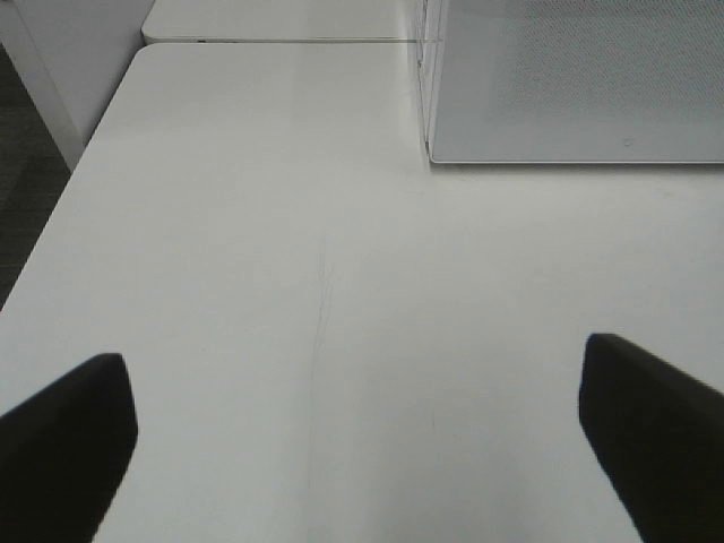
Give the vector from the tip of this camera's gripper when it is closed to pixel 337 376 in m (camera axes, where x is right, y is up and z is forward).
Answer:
(-0.016, -0.061, 0.280)

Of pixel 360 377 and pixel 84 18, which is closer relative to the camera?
pixel 360 377

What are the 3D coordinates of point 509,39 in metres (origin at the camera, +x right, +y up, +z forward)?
(0.117, 0.162, 0.439)

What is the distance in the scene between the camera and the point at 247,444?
0.370 m

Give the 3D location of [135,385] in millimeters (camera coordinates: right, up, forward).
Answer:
(-159, -98, 399)

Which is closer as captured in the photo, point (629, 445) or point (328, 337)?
point (629, 445)

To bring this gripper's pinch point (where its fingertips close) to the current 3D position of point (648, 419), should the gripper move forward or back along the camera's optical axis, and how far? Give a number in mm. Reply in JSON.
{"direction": "back", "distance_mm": 23}

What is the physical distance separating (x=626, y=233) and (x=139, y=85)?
1.773 ft

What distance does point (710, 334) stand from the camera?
0.418 meters

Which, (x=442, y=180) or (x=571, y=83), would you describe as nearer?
(x=571, y=83)

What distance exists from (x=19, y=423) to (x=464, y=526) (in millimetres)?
305

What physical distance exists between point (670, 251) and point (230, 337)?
0.367 meters

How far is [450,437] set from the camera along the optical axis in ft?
1.215

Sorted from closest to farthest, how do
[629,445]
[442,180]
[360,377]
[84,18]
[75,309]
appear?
[629,445], [360,377], [75,309], [442,180], [84,18]

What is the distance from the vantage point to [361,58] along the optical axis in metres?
0.682

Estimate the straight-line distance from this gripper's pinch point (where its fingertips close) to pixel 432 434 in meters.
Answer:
0.272

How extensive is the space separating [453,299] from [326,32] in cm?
44.0

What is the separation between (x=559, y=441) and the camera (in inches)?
14.48

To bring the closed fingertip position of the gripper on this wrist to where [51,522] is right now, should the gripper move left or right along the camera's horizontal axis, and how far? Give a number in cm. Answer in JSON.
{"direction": "left", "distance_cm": 5.0}

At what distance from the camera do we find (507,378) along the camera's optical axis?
398 millimetres

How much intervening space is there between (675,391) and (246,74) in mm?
641

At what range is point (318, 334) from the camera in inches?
16.69

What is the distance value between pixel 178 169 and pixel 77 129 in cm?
12.0

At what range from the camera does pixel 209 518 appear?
0.340 metres

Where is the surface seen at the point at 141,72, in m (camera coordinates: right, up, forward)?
(-0.259, 0.206, 0.668)

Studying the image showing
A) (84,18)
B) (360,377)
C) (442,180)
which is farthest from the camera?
(84,18)

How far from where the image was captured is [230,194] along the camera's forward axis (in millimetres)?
529
